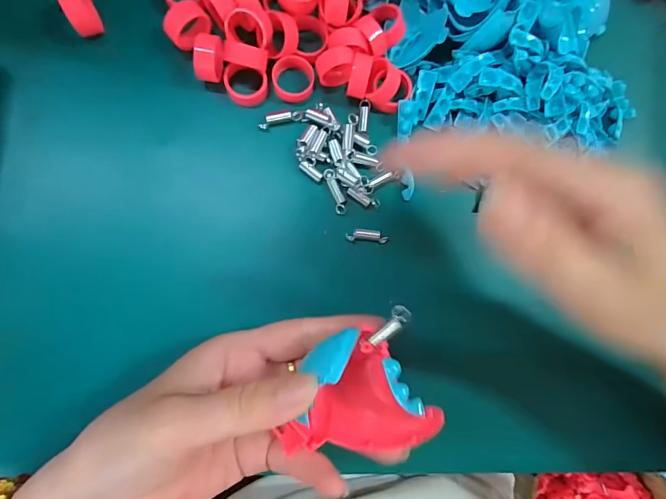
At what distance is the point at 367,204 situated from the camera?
24.7cm

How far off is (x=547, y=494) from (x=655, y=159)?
72.2cm

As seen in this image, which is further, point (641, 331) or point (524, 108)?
point (524, 108)

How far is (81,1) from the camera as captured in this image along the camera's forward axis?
22.5 centimetres

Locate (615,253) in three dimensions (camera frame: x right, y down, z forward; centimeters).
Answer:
(9.8, 0.1, 13.1)

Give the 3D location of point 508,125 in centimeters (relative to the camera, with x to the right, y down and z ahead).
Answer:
(10.8, -7.7, 23.6)

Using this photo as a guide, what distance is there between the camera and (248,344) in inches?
7.75

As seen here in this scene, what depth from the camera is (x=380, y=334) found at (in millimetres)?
181

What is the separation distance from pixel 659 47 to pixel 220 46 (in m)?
0.314

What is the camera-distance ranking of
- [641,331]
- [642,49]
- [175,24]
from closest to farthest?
[641,331] → [175,24] → [642,49]

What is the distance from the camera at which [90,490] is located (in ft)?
0.556

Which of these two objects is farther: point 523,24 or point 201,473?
point 523,24

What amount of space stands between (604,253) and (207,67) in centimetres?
22.2

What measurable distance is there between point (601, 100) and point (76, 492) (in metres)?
0.359

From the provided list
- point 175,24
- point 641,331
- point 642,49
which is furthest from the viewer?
point 642,49

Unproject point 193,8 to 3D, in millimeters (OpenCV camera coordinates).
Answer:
(-79, -138, 232)

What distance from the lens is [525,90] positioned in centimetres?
23.6

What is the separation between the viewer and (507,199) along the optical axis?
0.117 meters

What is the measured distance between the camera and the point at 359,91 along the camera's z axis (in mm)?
240

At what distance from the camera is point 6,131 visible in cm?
24.0

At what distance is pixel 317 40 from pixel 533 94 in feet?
0.460

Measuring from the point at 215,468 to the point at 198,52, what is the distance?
220 millimetres

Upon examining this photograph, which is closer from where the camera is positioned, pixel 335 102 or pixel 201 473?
pixel 201 473
